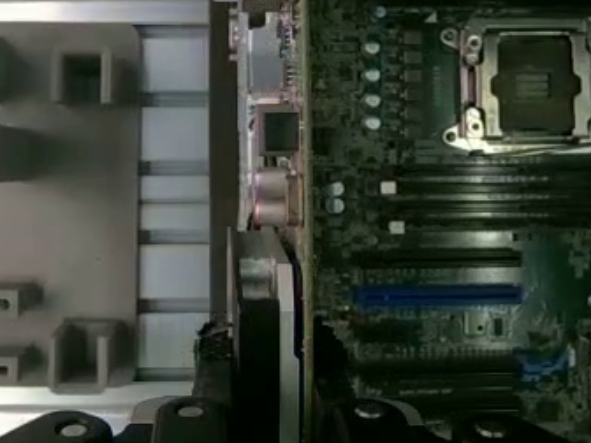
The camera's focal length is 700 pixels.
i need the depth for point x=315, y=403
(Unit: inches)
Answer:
I'd estimate 5.2 in.
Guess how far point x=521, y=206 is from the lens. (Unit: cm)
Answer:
39.9 cm, roughly.
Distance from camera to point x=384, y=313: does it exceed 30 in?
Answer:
No.
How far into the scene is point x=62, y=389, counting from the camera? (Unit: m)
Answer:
Depth: 0.363 m.
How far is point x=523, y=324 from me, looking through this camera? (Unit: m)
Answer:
The depth is 0.407 m.
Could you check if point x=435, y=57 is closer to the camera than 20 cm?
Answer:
No.
